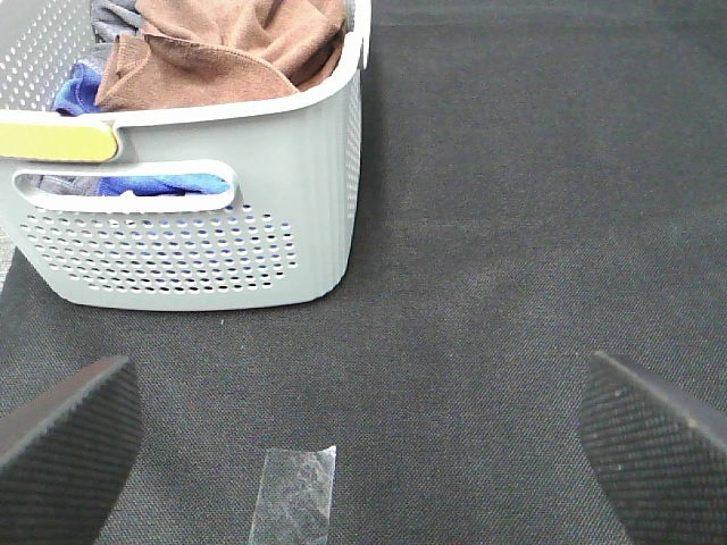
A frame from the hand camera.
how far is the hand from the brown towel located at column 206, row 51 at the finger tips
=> about 39 cm
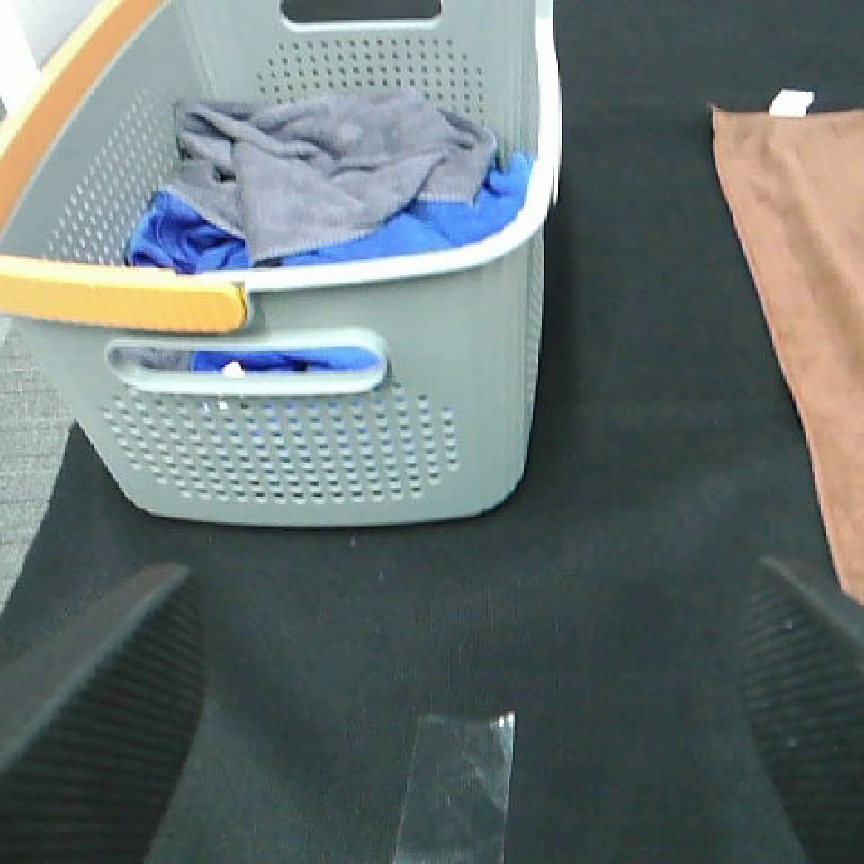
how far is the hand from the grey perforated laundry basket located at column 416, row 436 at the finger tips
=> about 30 cm
